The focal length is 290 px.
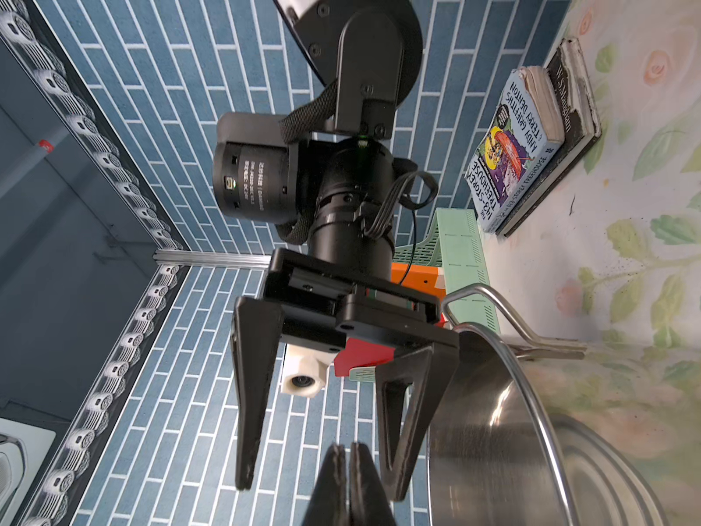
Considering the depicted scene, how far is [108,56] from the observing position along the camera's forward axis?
22.55 inches

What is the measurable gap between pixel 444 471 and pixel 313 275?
302mm

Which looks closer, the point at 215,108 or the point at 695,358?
the point at 695,358

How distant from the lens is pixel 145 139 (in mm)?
692

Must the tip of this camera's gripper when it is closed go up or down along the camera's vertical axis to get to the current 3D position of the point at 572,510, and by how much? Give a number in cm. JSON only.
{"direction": "down", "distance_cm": 3.7}

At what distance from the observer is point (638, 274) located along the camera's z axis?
0.279 metres

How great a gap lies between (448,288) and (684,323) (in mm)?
357

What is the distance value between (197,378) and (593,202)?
2.763 feet

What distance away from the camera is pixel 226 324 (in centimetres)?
81.9

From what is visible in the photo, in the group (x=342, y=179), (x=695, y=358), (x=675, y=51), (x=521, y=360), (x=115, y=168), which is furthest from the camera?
(x=115, y=168)

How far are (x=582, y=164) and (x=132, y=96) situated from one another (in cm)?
80.1

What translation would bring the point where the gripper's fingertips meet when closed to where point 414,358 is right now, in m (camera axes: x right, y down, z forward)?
(0.034, -0.010, 0.058)

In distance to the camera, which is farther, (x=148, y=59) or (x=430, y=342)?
(x=148, y=59)

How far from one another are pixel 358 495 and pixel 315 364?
142 mm

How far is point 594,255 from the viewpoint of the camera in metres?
0.334

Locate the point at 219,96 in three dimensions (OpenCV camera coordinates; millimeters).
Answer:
(-265, -311, 612)

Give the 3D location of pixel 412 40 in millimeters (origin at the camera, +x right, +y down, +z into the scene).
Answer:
(33, -111, 166)

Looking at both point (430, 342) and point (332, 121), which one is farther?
point (332, 121)

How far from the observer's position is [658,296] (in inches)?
10.18

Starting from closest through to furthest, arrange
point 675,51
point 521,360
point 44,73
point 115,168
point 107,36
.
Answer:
point 521,360 < point 675,51 < point 107,36 < point 44,73 < point 115,168

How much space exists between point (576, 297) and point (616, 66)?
23.8 centimetres

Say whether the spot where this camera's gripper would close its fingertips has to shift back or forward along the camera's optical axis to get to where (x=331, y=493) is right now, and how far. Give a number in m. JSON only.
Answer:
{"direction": "back", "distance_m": 0.024}

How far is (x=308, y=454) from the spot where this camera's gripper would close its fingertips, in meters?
0.647

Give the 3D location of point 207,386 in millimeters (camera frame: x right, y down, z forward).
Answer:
(-358, 291, 719)

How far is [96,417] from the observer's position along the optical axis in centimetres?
67.6

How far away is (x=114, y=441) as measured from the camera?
64.7 centimetres

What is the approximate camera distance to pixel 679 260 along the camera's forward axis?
24.5 cm
